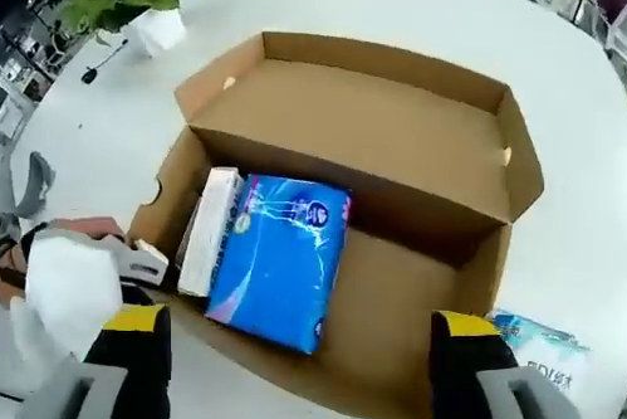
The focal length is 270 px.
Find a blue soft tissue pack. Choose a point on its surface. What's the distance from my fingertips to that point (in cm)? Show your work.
Where the fingertips would meet: pixel (311, 303), depth ≈ 12.8 cm
Blue soft tissue pack: pixel (273, 287), depth ≈ 18.9 cm
Forward = object depth - fingertip depth = 18.9 - 12.8 = 6.1 cm
Right of the fingertips ≈ -2.3 cm
Down from the fingertips ≈ 1.3 cm
Distance = √(forward² + right² + down²) = √(6.1² + (-2.3)² + 1.3²) = 6.6 cm
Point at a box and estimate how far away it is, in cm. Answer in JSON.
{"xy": [225, 184], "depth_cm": 23.0}
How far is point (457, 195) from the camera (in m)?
0.157
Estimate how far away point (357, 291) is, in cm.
22.7
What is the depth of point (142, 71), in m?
0.511
